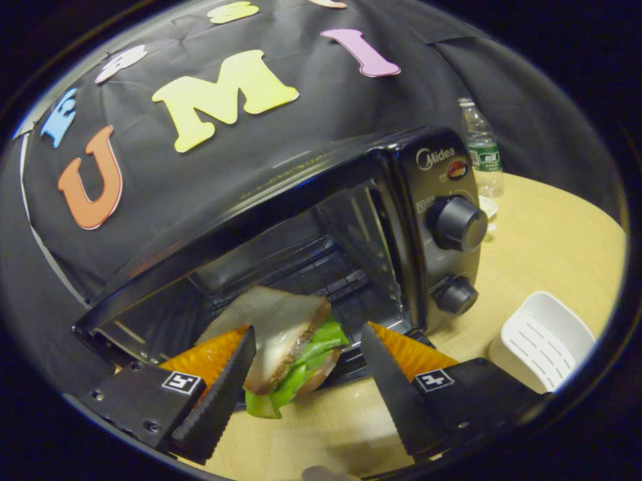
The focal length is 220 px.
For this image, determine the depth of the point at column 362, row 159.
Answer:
0.079 m
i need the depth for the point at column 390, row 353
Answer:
0.097 m
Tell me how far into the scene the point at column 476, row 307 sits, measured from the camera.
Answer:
0.170 m
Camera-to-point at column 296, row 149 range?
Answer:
0.464 m
